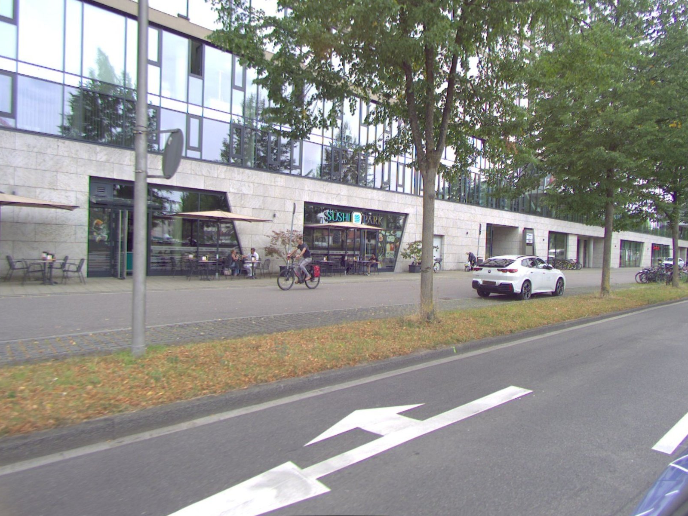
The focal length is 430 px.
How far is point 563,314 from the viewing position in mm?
9846

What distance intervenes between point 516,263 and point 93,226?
15675 mm

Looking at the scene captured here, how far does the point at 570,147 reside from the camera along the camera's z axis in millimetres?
13669

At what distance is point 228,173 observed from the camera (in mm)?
19420

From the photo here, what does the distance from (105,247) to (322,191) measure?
35.0 ft

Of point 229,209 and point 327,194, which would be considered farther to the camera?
point 327,194

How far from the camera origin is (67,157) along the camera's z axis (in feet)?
50.5

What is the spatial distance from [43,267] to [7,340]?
967 centimetres

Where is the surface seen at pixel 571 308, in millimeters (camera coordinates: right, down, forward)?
(5761, 1229, 10852)

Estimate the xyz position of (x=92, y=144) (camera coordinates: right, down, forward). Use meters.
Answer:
(-9.44, -4.09, 15.90)

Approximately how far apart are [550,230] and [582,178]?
28777 millimetres

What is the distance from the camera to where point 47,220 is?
15.1 meters

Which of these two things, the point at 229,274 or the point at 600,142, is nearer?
the point at 600,142

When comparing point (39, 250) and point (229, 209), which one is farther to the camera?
point (229, 209)

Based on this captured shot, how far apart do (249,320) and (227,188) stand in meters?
11.7

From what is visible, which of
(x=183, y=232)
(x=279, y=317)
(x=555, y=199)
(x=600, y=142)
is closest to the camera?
(x=279, y=317)

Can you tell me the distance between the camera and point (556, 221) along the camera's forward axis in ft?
137

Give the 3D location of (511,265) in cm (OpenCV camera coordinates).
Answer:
(576, 23, 1478)

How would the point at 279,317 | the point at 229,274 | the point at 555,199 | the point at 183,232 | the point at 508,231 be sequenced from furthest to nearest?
the point at 508,231 > the point at 183,232 > the point at 229,274 > the point at 555,199 > the point at 279,317

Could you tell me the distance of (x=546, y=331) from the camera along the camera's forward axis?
861 cm

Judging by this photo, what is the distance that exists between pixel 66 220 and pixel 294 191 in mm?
10116

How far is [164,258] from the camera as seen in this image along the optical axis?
17918mm

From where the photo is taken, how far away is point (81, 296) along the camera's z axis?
11.8 m
